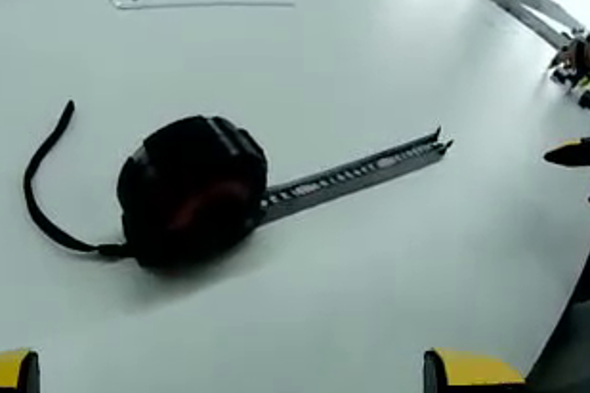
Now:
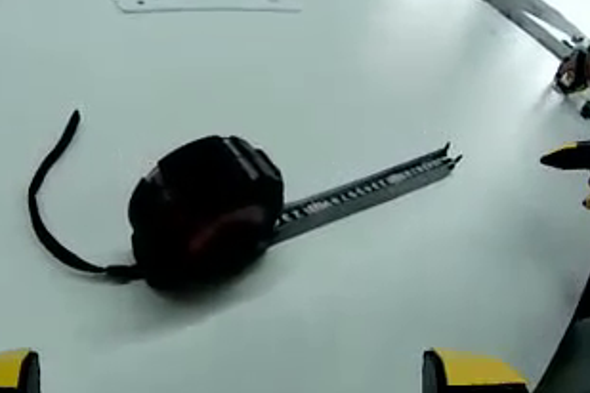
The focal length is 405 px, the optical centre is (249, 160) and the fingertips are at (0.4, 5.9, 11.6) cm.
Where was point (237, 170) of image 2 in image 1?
[219, 147]
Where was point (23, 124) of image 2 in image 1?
[20, 116]
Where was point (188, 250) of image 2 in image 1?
[174, 227]
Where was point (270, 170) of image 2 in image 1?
[252, 148]
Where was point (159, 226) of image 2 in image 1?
[145, 203]
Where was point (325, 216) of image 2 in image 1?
[313, 198]
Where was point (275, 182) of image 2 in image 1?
[258, 159]
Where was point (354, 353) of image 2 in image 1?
[348, 340]
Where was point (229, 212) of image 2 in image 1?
[211, 187]
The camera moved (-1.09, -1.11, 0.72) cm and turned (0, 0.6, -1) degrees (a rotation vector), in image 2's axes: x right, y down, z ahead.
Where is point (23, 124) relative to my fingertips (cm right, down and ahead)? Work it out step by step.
Same point in image 1: (20, 116)
Lens distortion: too large to triangulate
Estimated depth ~ 28.9 cm
Right of the camera ~ -18.1 cm
Down from the camera ~ -2.9 cm
From the fingertips = (right, down, depth) - fingertips = (-18.1, -2.9, 28.9) - (0.4, 5.9, 11.6) = (-18.5, -8.8, 17.3) cm
Is that point where the fingertips would close? no
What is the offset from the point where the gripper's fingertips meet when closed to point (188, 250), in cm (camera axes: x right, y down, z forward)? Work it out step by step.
Same point in image 1: (174, 227)
Lens distortion: small
With the camera's turn undone = (174, 227) rotated by (0, -0.6, 1) degrees = (168, 226)
Disparity in y = 226 - 250 = -24 px
Pixels from centre = 226 - 160 = 66 px
Depth = (focal length * move down - pixels from centre * move ahead) / disparity = (405 * (-1.11) - 66 * 0.72) / (-24) = (-449.55 - 47.52) / (-24) = -497.07 / (-24) = 20.7 cm
Right of the camera ~ -3.2 cm
Down from the camera ~ 4.8 cm
From the fingertips = (right, down, depth) - fingertips = (-3.2, 4.8, 20.7) - (0.4, 5.9, 11.6) = (-3.6, -1.1, 9.1) cm
Is that point where the fingertips would close? no
